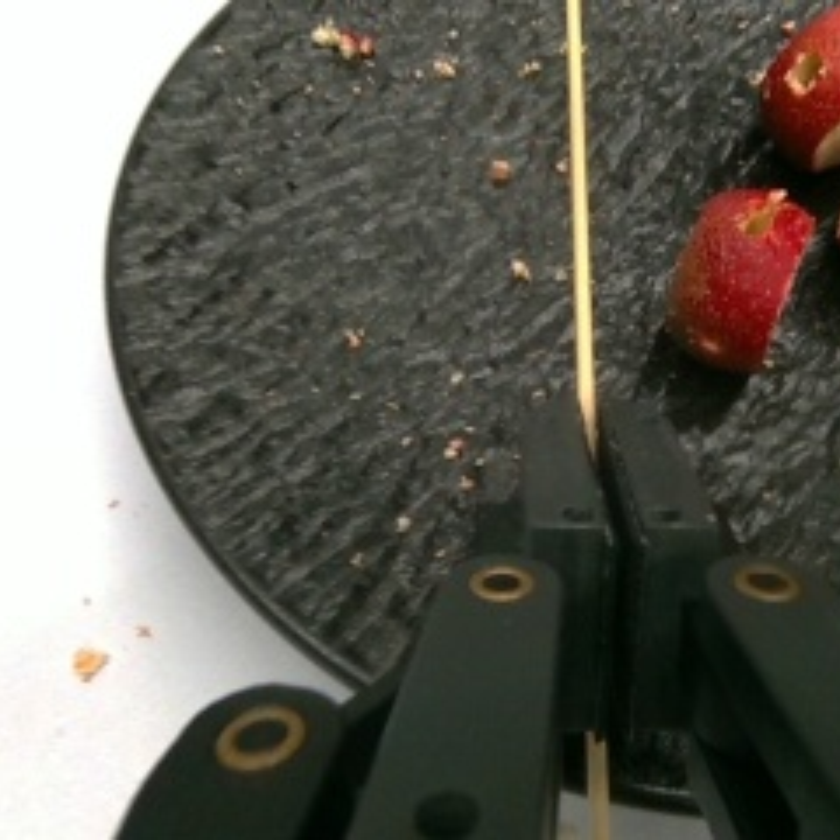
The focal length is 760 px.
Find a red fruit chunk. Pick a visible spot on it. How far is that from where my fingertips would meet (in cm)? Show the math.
Where the fingertips would meet: pixel (576, 470), depth ≈ 11.4 cm
Red fruit chunk: pixel (750, 236), depth ≈ 11.6 cm
Ahead = object depth - fingertip depth = 11.6 - 11.4 = 0.2 cm
Right of the fingertips ≈ 2.7 cm
Down from the fingertips ≈ -3.6 cm
Straight-line distance = √(ahead² + right² + down²) = √(0.2² + 2.7² + (-3.6)²) = 4.5 cm
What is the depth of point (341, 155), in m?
0.150
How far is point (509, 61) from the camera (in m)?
0.168
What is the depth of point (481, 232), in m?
0.147
